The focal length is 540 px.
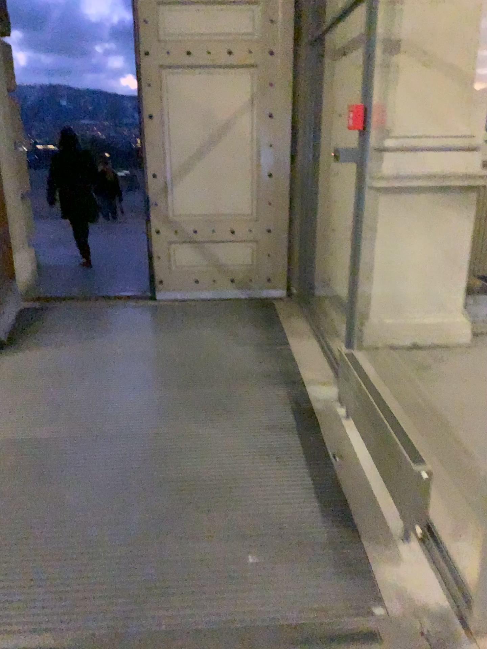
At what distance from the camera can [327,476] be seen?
256 centimetres

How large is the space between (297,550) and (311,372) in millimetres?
1595

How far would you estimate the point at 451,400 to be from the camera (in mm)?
3299

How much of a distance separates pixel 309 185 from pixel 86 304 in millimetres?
2321

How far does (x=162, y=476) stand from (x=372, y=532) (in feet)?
3.24

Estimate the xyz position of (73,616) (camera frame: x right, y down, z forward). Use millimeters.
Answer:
(-571, 1010, 1823)

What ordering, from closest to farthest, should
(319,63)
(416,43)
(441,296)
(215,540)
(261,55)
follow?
(215,540) → (416,43) → (441,296) → (319,63) → (261,55)

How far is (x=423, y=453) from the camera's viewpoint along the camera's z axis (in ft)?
8.81

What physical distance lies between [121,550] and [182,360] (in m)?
1.82

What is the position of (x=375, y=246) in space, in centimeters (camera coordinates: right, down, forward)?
(100, -54, 405)

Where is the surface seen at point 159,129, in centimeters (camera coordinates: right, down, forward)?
(-76, -174, 498)

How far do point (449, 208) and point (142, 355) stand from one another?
98.5 inches

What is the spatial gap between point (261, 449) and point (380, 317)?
1878 mm

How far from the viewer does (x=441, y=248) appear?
13.4 ft

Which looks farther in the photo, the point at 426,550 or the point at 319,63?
the point at 319,63

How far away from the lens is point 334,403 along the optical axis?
3.22 m

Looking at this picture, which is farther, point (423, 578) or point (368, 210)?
point (368, 210)

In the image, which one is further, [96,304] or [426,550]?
[96,304]

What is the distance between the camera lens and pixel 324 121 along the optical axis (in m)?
4.57

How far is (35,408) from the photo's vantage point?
3.18m

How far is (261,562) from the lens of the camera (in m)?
2.05

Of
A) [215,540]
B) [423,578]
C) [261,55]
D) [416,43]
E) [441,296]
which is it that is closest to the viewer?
[423,578]

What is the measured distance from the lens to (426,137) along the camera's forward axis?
3.85 meters
